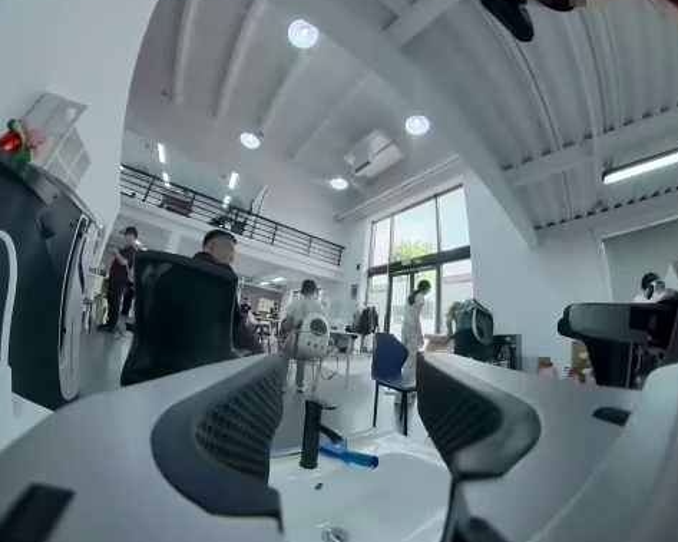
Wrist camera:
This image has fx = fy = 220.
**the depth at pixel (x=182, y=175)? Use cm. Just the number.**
565

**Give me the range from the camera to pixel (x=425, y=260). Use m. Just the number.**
5.53

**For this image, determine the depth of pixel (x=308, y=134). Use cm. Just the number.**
572

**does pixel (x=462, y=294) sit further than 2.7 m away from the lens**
yes

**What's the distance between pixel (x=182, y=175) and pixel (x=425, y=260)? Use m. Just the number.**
7.67

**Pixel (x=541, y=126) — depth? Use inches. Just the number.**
52

